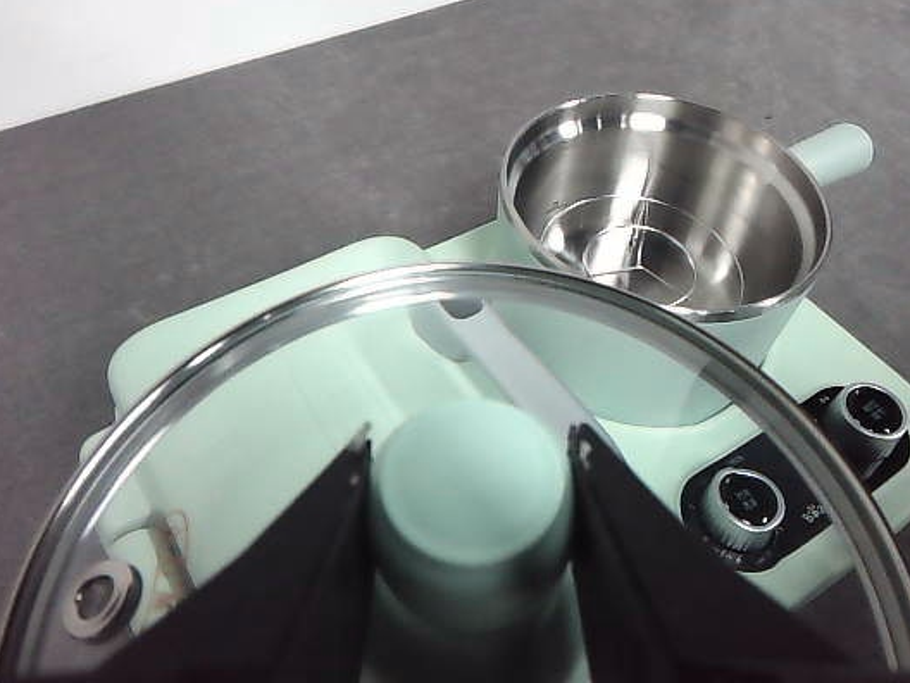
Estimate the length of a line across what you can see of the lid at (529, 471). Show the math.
Real size ≈ 14.8 cm
Edges: (78, 471), (853, 471)
Size in the image = 853 - 78 = 775 px
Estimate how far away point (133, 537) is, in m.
0.318
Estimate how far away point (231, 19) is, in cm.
64.5
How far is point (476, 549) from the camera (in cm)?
9.5
